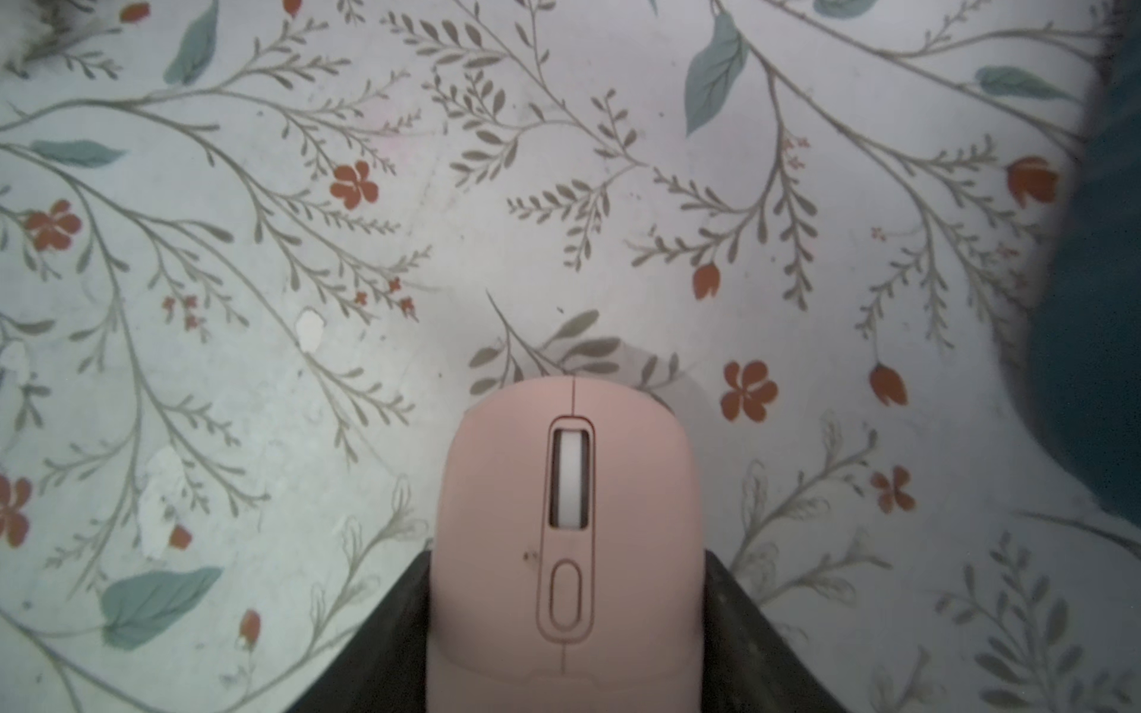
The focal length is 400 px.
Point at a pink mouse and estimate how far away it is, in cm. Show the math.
Location: (568, 530)
Edge pixels: (435, 544), (702, 544)
Apparent size = 702 - 435 = 267 px
Actual size ≈ 5.9 cm
Depth = focal length × actual size / apparent size = 400 × 5.9 / 267 = 8.8 cm
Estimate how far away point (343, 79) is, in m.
0.126
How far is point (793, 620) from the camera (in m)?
0.106
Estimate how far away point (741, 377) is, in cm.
11.4
